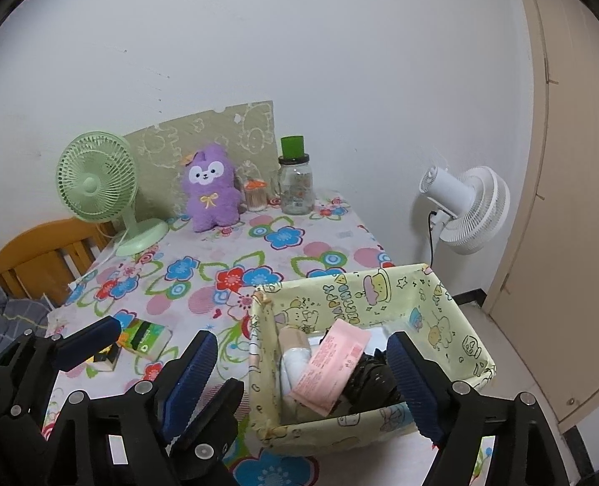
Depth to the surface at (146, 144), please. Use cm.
59.9 cm.
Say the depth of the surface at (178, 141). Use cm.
61.9 cm.
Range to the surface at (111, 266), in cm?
51.6 cm.
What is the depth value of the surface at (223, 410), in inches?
3.2 in.
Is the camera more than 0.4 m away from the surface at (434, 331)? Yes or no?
No.
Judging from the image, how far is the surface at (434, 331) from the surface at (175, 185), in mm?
725 mm.
